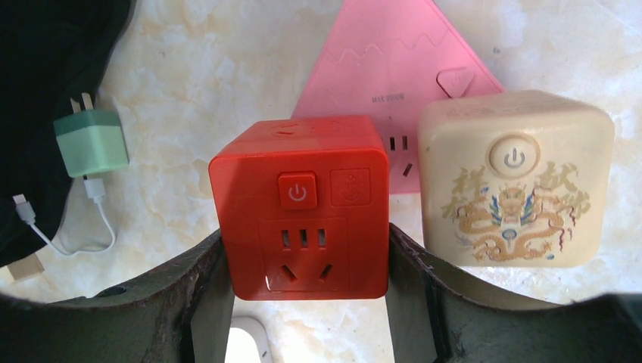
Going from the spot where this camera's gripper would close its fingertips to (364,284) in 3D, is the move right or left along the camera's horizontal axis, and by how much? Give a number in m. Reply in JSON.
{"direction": "right", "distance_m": 0.020}

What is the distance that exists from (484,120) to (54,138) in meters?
0.30

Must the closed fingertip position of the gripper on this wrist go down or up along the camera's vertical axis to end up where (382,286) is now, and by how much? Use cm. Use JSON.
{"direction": "down", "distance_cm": 1.8}

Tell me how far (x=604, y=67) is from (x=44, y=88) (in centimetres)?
36.7

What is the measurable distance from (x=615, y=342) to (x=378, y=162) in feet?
0.24

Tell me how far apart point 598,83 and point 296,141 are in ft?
0.56

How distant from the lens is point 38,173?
262 mm

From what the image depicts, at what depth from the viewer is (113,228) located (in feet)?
0.91

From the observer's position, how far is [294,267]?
11.8cm

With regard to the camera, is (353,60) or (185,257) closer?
(185,257)

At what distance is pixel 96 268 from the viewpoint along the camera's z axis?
0.944 ft

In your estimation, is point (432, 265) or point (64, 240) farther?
point (64, 240)

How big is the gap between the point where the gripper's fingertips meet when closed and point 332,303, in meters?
0.10

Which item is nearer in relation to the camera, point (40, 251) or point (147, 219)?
point (147, 219)

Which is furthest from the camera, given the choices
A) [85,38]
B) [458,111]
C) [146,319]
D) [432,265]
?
[85,38]

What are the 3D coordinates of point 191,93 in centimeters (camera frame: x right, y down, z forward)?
(-9.6, -6.7, 24.0)

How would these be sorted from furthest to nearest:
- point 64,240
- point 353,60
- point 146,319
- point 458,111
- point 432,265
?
1. point 64,240
2. point 353,60
3. point 458,111
4. point 432,265
5. point 146,319

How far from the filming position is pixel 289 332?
0.790 ft

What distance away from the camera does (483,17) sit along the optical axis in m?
0.18

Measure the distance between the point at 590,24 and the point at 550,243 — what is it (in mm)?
136

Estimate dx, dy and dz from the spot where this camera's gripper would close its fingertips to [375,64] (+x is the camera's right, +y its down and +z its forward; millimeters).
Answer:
(31, -79, 12)

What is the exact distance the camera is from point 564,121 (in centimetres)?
9.8

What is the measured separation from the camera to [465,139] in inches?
4.19

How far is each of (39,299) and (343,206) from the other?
362mm

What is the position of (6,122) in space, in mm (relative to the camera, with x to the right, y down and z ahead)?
(-239, -46, 245)

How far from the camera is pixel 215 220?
247 mm

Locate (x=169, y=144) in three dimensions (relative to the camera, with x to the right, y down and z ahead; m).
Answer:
(-0.116, -0.031, 0.251)
